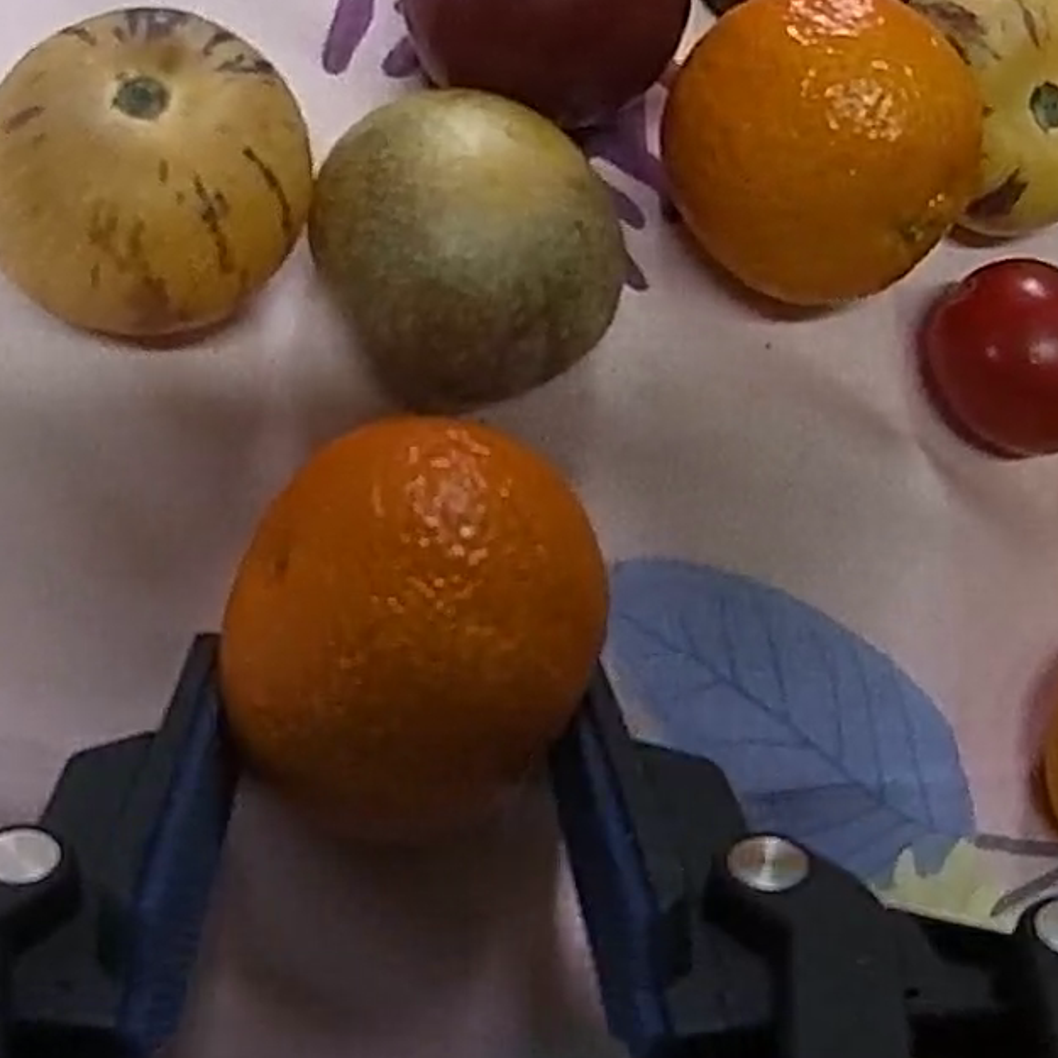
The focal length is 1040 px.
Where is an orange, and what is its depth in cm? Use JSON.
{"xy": [412, 628], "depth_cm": 9.4}
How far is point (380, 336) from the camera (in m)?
0.127
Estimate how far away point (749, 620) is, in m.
0.137
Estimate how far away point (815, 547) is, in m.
0.142
